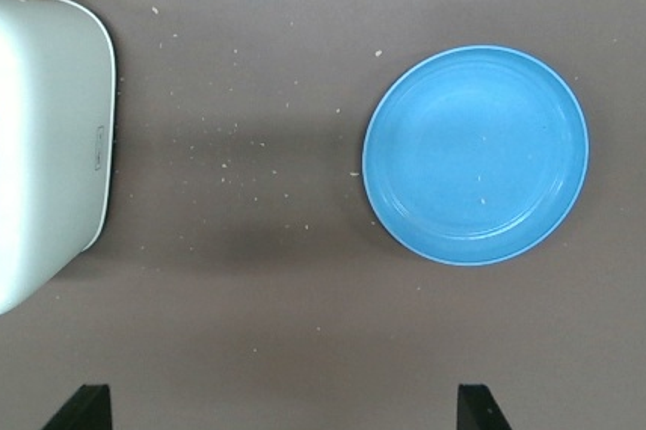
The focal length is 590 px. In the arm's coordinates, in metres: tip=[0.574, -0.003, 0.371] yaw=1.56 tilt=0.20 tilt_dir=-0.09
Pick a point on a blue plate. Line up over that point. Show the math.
Blue plate: at (477, 154)
Going straight down, the gripper lands at: (318, 126)
Gap right in the image: about 0.143 m
Gap up in the image: about -0.026 m
Image right, in the arm's axes = (cos(yaw), sin(yaw)) = (cos(1.56), sin(1.56)) = (0.011, 1.000)
Image up, in the arm's axes = (-sin(yaw), cos(yaw)) = (-1.000, 0.011)
Move = gap right * image right + gap up * image up = 0.143 * (0.011, 1.000) + (-0.026) * (-1.000, 0.011) = (0.028, 0.143) m
New position = tip + move = (0.574, -0.003) + (0.028, 0.143) = (0.602, 0.140) m
Distance to move = sqrt(0.028^2 + 0.143^2) = 0.146 m
Lined up before the move (within 0.02 m)? 0.146 >= 0.02, so no
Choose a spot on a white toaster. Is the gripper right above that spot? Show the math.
White toaster: at (38, 132)
Going straight down, the gripper lands at: (318, 126)
Gap right in the image: about -0.180 m
Gap up in the image: about 0.029 m
Image right, in the arm's axes = (cos(yaw), sin(yaw)) = (cos(1.56), sin(1.56)) = (0.011, 1.000)
Image up, in the arm's axes = (-sin(yaw), cos(yaw)) = (-1.000, 0.011)
Move = gap right * image right + gap up * image up = -0.180 * (0.011, 1.000) + 0.029 * (-1.000, 0.011) = (-0.031, -0.180) m
New position = tip + move = (0.574, -0.003) + (-0.031, -0.180) = (0.543, -0.183) m
Distance to move = sqrt((-0.031)^2 + (-0.180)^2) = 0.183 m
Lined up (within 0.02 m)? 0.183 >= 0.02, so no
